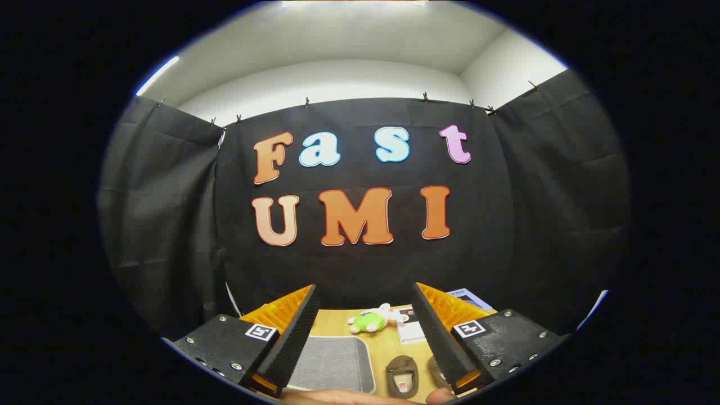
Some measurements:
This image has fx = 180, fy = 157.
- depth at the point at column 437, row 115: 1.018 m.
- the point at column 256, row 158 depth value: 0.948 m.
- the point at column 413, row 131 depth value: 0.996 m.
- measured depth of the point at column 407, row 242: 0.926 m.
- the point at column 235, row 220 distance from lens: 0.902 m.
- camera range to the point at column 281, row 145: 0.967 m.
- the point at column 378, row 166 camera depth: 0.962 m.
